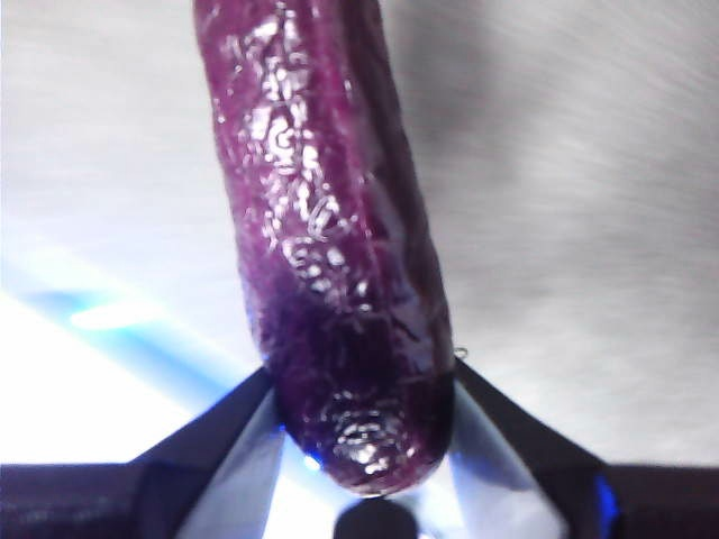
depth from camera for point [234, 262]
The depth is 0.178 meters.
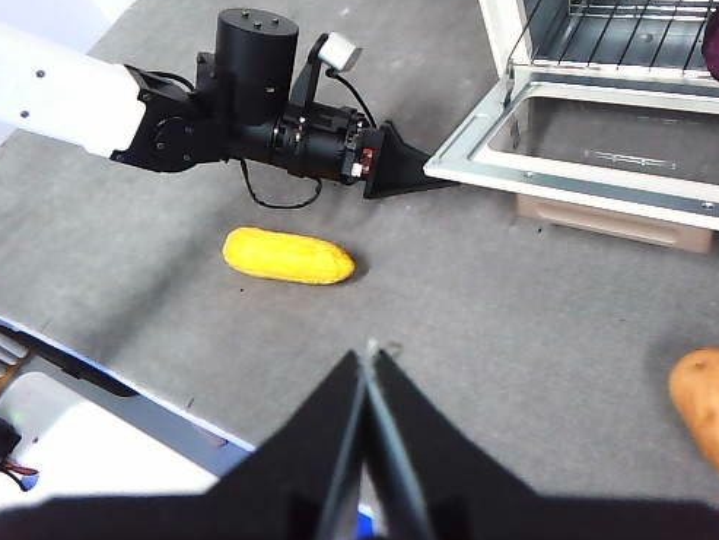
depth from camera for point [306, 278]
The depth is 0.573 meters.
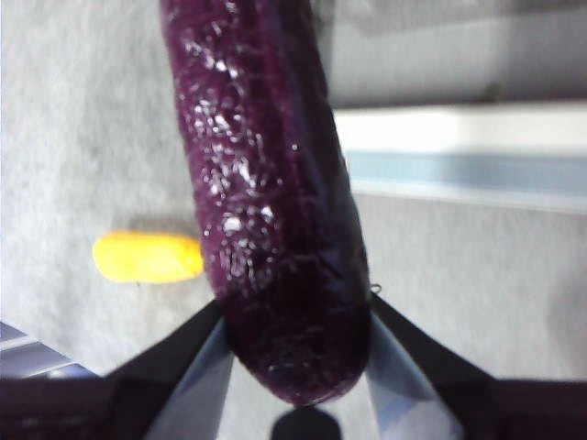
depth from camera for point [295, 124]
The depth is 0.094 meters.
